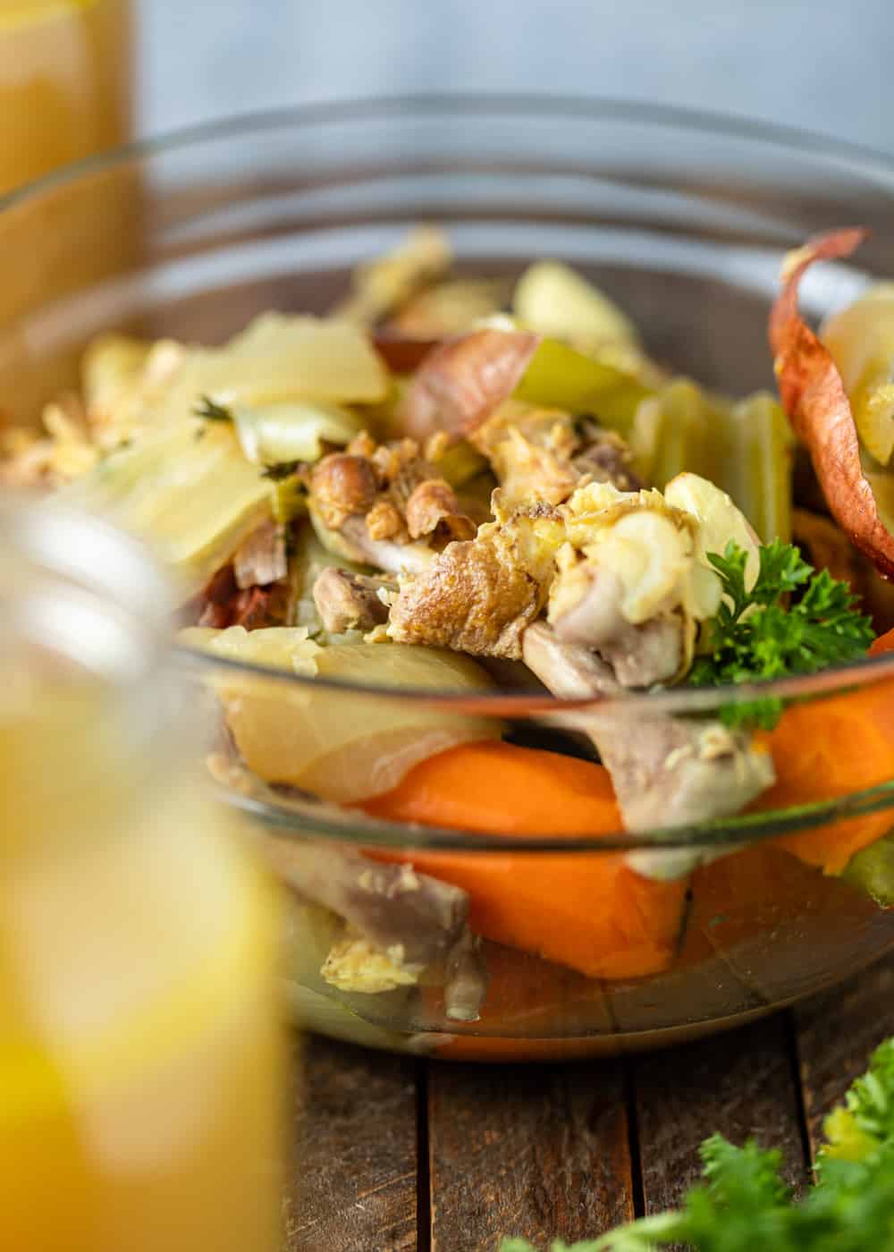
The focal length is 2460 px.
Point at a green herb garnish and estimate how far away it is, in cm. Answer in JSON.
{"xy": [777, 628], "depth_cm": 45.9}
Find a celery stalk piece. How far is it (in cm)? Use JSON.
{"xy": [280, 368], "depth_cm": 55.2}
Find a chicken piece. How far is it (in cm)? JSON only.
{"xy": [653, 745], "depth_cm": 43.9}
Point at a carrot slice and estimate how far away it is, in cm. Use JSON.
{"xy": [538, 883], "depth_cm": 45.7}
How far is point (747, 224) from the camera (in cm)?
70.2
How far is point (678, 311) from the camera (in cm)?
72.7
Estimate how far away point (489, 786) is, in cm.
45.2
